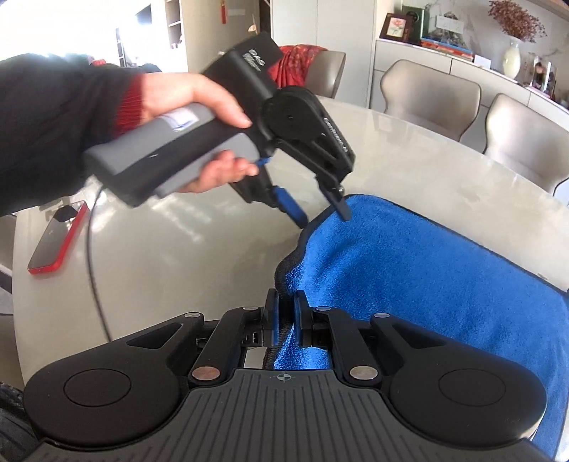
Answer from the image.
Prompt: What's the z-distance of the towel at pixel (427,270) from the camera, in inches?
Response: Around 10.0 in

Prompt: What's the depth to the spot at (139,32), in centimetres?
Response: Around 269.2 cm

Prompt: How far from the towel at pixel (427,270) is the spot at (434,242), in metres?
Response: Around 0.047 m

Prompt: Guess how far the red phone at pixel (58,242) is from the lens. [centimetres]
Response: Around 29.6 cm

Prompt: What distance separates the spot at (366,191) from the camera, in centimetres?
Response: Around 37.1 cm

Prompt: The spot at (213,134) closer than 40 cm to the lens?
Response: Yes

